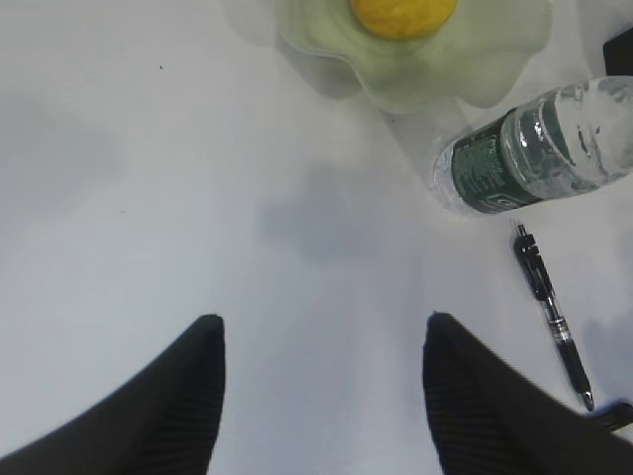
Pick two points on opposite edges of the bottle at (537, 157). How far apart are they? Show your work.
Real span ≈ 5.5 cm
Endpoints: (525, 104), (548, 199)
Span in pixels = √((548 - 525)² + (199 - 104)²) = 98 px
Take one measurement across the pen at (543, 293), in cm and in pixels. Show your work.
Real span ≈ 14.6 cm
Endpoints: (518, 229), (591, 411)
Span in pixels = √((591 - 518)² + (411 - 229)²) = 196 px
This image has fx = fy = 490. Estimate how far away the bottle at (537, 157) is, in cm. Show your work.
Depth = focal length × real span / span in pixels = 490 × 5.5 / 98 = 27.5 cm
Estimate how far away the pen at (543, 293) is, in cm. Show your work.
Depth = focal length × real span / span in pixels = 490 × 14.6 / 196 = 36.5 cm
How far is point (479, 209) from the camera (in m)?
0.332
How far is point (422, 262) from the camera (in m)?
0.346
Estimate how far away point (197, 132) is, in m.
0.311
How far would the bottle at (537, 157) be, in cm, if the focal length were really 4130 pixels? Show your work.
Depth = focal length × real span / span in pixels = 4130 × 5.5 / 98 = 231.8 cm
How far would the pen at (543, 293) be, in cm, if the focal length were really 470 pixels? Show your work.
Depth = focal length × real span / span in pixels = 470 × 14.6 / 196 = 35.0 cm
